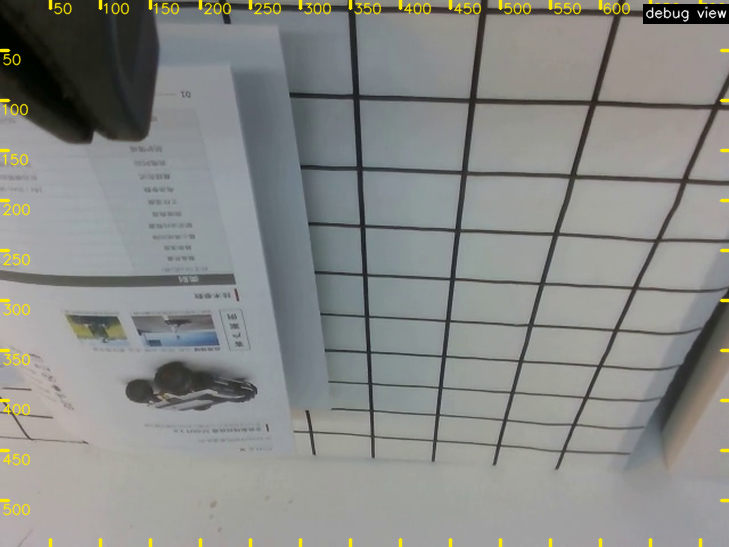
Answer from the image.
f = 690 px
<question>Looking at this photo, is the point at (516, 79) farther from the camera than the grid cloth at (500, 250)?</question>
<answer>no</answer>
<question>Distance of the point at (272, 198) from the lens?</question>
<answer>12.7 inches</answer>
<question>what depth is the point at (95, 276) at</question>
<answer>12.4 inches</answer>
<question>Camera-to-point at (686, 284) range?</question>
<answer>14.5 inches</answer>
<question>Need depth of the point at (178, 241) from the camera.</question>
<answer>11.8 inches</answer>
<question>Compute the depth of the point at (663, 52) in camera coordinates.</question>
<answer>10.4 inches</answer>
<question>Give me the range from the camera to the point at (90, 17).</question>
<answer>3.0 inches</answer>
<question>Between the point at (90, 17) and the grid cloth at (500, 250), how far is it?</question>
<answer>11.8 inches</answer>
